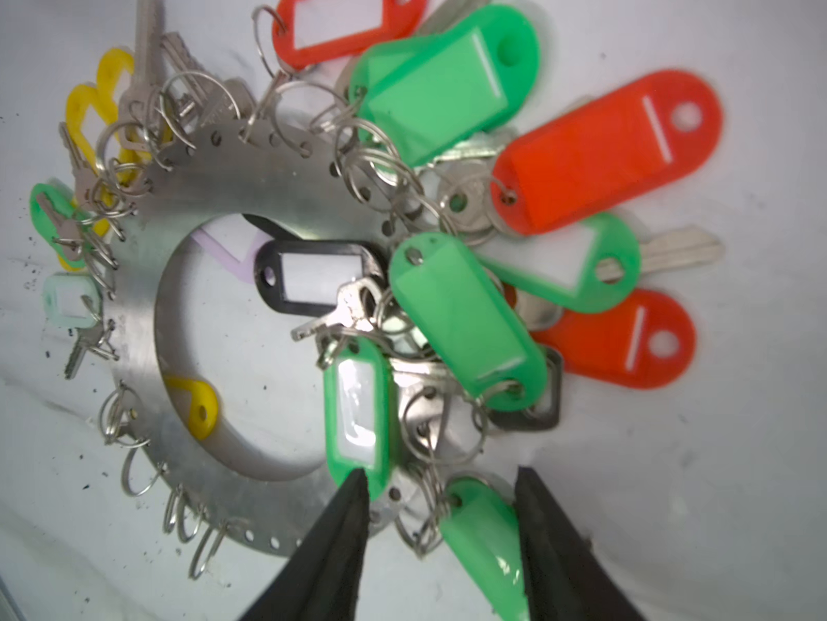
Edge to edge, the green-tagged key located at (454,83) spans 1 inch.
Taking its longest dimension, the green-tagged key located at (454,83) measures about 2 inches.
